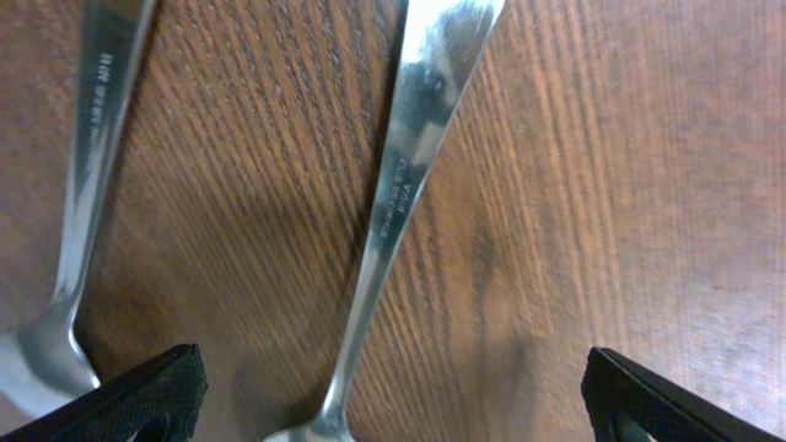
the metal spoon @ (47, 375) sideways correction (cm): 11.7 to the left
Cam view up-or-down from the tool axis for the metal spoon @ (47, 375): down
camera range to the metal spoon @ (47, 375) (cm): 13.5
